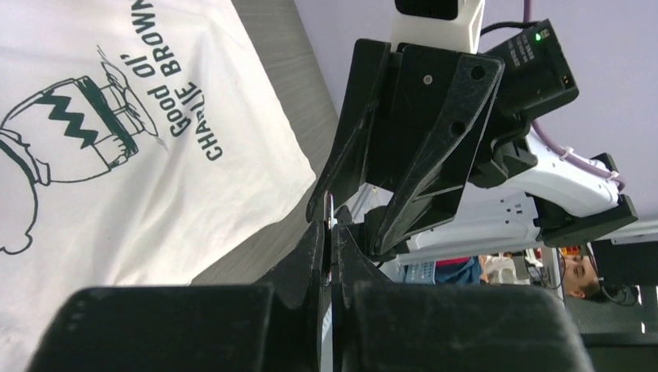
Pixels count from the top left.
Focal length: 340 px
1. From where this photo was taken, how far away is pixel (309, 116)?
68.6 cm
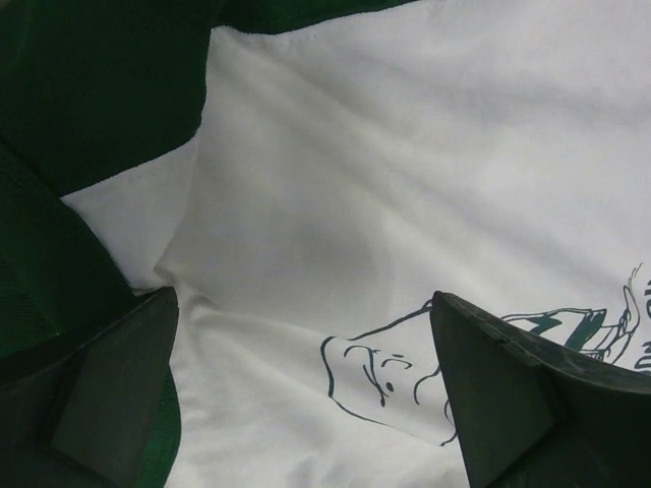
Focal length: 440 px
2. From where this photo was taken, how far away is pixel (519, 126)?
19.2 cm
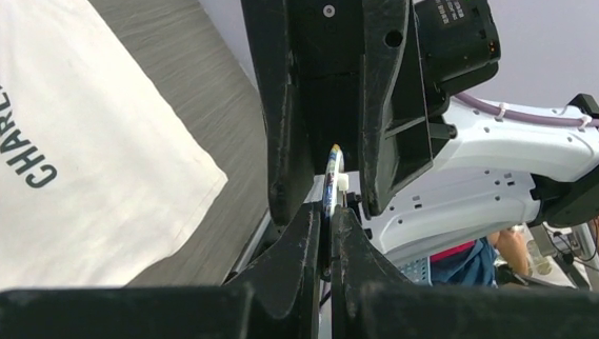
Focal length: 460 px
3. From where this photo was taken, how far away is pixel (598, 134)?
41.2 cm
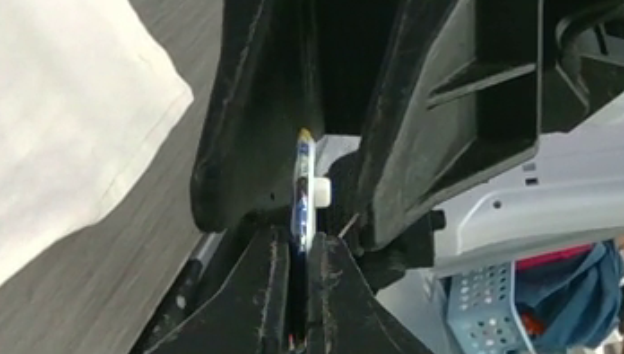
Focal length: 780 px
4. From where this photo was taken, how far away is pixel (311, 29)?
21.5 cm
